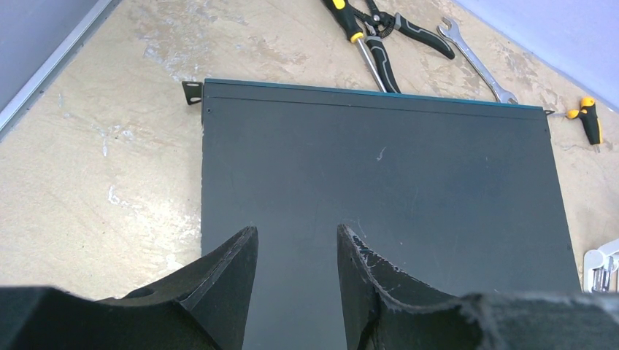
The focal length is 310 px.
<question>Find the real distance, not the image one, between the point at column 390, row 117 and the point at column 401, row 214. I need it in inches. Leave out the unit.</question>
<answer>4.3</answer>
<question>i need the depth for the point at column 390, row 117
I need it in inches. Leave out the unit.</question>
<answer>14.0</answer>
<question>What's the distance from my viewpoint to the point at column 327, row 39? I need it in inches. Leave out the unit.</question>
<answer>16.0</answer>
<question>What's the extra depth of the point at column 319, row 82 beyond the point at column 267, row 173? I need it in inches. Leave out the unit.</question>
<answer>3.3</answer>
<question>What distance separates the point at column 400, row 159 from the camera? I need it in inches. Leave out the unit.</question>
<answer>13.8</answer>
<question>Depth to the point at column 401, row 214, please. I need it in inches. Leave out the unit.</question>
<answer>13.2</answer>
